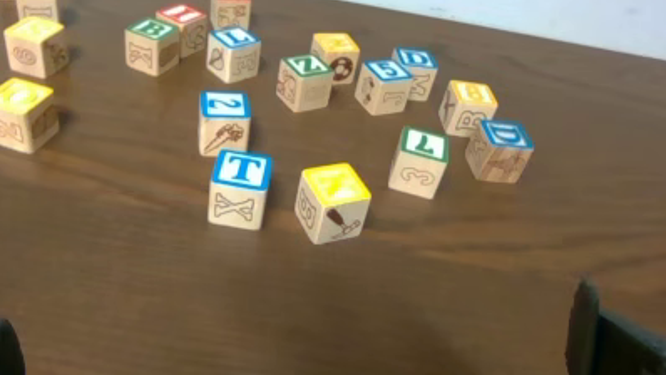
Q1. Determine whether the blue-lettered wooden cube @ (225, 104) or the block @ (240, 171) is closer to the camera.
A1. block

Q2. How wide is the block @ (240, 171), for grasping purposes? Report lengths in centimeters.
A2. 2.9

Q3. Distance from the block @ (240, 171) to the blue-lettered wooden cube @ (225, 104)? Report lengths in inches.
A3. 2.5

